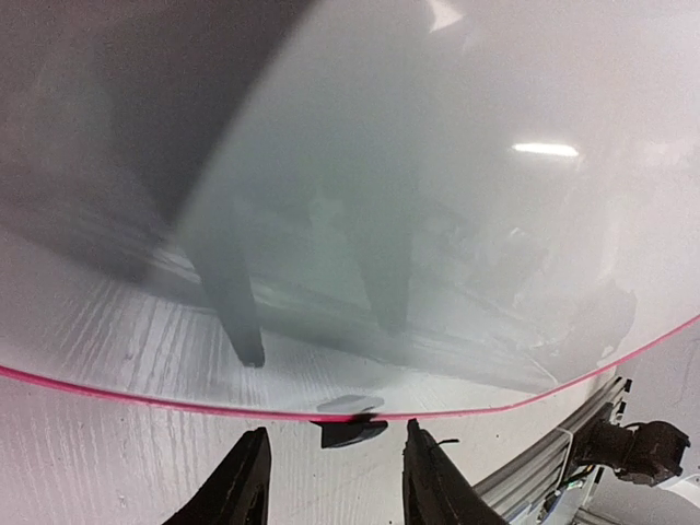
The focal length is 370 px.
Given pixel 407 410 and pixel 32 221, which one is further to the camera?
pixel 407 410

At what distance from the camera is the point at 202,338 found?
126 mm

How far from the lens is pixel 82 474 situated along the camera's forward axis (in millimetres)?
102

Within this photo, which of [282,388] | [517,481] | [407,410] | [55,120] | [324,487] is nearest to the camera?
[55,120]

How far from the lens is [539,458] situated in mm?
324

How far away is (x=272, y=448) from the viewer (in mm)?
149

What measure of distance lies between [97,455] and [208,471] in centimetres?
4.7

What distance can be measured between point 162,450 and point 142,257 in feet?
0.255

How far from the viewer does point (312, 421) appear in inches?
6.24

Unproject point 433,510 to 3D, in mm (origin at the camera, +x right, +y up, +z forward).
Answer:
(21, -57, 68)

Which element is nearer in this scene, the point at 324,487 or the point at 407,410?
the point at 324,487

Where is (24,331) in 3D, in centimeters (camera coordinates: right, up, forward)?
(-10.6, -2.5, 9.2)

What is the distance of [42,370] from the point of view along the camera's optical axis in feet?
0.312

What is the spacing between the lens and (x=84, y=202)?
0.302 ft

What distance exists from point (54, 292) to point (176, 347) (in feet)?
0.158

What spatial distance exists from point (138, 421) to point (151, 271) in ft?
0.195

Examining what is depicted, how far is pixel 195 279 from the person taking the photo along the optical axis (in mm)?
114

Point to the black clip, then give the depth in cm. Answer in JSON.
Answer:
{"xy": [350, 430], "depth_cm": 14.1}
